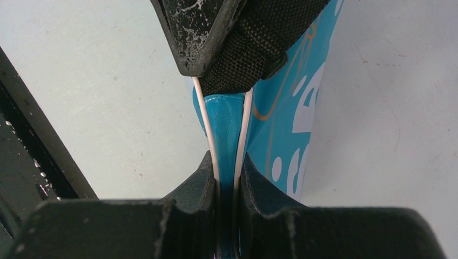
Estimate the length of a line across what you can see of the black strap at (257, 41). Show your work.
Actual size: about 2.3 cm
Opposite edges: (234, 25), (285, 61)
Size in pixels = sqrt((285 - 234)^2 + (61 - 25)^2) = 62 px
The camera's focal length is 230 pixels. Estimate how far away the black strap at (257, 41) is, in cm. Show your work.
Depth = focal length * actual size / size in pixels = 230 * 2.3 / 62 = 8.5 cm
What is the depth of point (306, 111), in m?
0.242
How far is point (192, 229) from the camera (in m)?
0.047
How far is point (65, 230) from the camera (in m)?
0.031
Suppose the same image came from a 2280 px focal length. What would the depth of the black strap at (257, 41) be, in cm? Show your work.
Depth = focal length * actual size / size in pixels = 2280 * 2.3 / 62 = 84.6 cm
